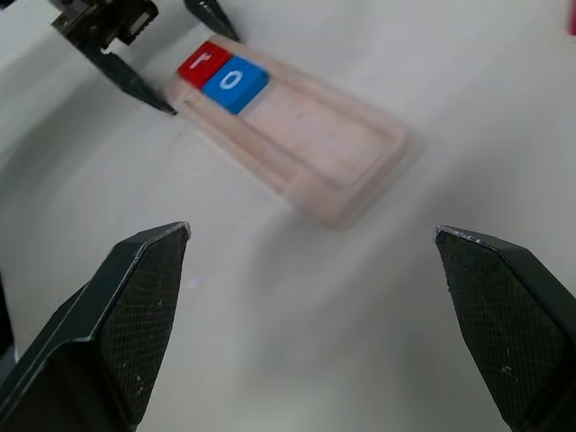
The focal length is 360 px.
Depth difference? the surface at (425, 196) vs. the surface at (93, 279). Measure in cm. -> 7.9
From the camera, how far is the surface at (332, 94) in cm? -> 18.9
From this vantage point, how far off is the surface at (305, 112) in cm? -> 19.0
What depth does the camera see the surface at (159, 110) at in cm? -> 23.6
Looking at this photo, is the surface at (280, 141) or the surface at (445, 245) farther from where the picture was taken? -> surface at (280, 141)
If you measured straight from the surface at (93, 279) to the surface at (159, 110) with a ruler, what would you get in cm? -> 19.5
